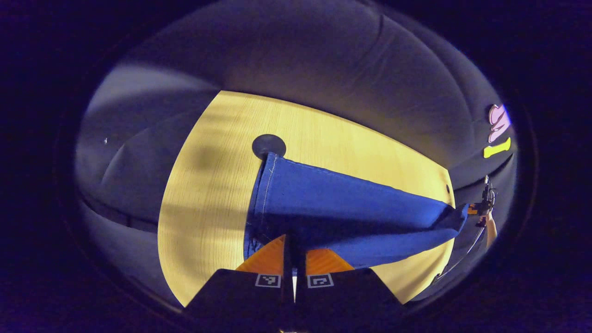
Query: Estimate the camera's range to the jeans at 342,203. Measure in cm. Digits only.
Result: 21.5
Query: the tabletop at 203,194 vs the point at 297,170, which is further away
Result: point at 297,170
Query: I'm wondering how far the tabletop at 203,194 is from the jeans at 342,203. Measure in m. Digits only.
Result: 0.201
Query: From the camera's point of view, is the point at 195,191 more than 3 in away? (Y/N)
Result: Y
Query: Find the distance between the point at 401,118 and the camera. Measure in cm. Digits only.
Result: 23.4
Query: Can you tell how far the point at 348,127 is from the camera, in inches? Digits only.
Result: 11.8
